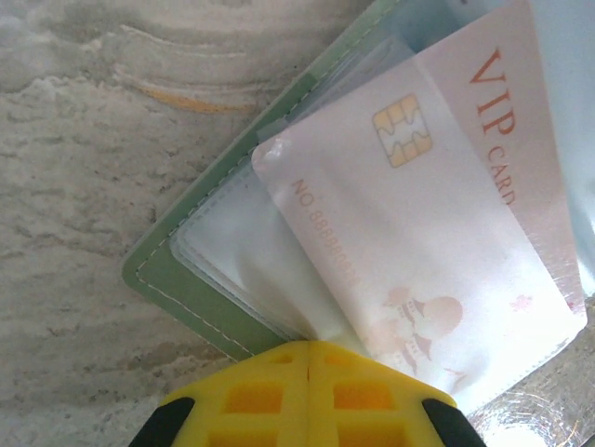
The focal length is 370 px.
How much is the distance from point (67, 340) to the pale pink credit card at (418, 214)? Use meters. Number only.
0.077
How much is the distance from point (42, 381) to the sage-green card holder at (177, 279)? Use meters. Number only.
0.034
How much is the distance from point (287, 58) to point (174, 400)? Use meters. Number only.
0.074
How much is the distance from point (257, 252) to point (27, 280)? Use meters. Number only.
0.045
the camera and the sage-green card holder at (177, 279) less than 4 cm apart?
nope
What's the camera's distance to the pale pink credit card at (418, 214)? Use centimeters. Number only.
7.4
